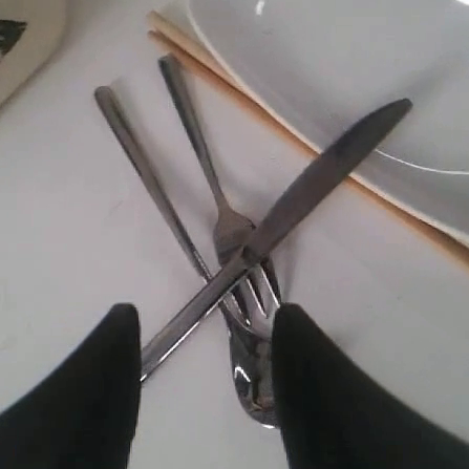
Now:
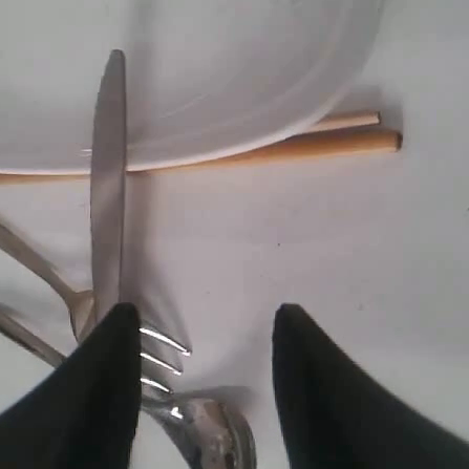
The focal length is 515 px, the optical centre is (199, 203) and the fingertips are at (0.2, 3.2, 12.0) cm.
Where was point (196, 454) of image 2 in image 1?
[255, 378]
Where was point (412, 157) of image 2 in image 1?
out of view
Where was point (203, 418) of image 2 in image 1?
[267, 358]
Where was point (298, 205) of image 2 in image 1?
[427, 286]
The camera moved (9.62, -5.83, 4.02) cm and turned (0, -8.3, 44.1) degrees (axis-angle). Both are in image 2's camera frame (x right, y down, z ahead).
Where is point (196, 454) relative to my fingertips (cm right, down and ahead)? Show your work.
In image 1: (255, 378)
Lens distortion: small
Corrected for the turn = (255, 378) rotated by (0, 8.3, -44.1) degrees = (437, 265)
Shift in x = 437 - 196 = 241 px
Pixels from centre = 437 - 199 = 238 px
Depth = (focal length * move right - pixels from centre * move ahead) / shift = (515 * 9.62 - 238 * 4.02) / 241 = (4954.3 - 956.76) / 241 = 3997.54 / 241 = 16.6 cm
Right of the camera = (x - centre x) * depth / focal length = (196 - 199) * 16.6 / 515 = -0.1 cm
Down from the camera = (y - centre y) * depth / focal length = (454 - 203) * 16.6 / 515 = 8.1 cm
From the fingertips = (right, down, depth) - fingertips = (-0.1, 8.1, 16.6) - (0.2, 3.2, 12.0) = (-0.3, 4.9, 4.6) cm
Between the fingers? no
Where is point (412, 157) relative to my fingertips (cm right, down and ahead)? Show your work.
In image 1: out of view, so can't triangulate
Depth by eye ~ 16.0 cm
Right of the camera = (x - centre x) * depth / focal length = (412 - 199) * 16.0 / 515 = 6.6 cm
Down from the camera = (y - centre y) * depth / focal length = (157 - 203) * 16.0 / 515 = -1.4 cm
From the fingertips = (right, down, depth) - fingertips = (6.6, -1.4, 16.0) - (0.2, 3.2, 12.0) = (6.4, -4.6, 4.0) cm
Between the fingers? no
